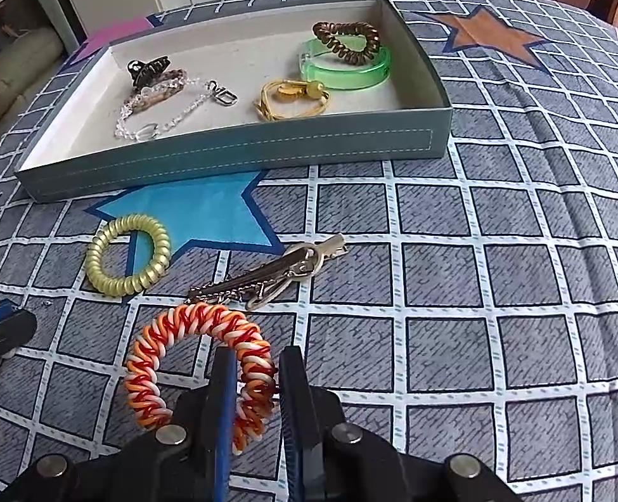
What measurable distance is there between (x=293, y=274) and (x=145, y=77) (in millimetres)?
238

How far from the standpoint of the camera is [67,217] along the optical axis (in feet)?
0.743

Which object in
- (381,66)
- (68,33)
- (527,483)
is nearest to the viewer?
(527,483)

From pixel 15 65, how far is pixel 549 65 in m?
1.135

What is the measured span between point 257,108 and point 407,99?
0.346ft

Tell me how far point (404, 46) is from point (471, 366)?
23.5cm

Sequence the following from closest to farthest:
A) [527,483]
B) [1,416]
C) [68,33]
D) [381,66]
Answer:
[527,483] → [1,416] → [381,66] → [68,33]

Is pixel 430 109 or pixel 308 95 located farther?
pixel 308 95

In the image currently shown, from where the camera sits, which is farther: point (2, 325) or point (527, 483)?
point (2, 325)

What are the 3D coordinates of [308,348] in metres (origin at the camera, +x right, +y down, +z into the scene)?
(0.000, 0.041, 0.160)

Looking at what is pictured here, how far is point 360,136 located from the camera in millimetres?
205

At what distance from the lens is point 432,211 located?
0.196 m

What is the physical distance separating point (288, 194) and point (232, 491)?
150mm

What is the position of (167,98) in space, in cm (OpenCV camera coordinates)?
(-11.2, -12.7, 28.8)

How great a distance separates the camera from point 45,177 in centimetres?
21.6

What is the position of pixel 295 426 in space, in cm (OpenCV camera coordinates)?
(-0.2, 3.8, 7.8)

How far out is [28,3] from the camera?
2.614ft

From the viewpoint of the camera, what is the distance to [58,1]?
78.6cm

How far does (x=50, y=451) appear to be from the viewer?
137 mm

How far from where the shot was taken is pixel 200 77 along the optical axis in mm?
305

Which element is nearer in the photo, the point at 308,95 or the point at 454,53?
the point at 308,95

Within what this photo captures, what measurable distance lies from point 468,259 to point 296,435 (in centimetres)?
13.4

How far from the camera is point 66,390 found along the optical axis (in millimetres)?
155
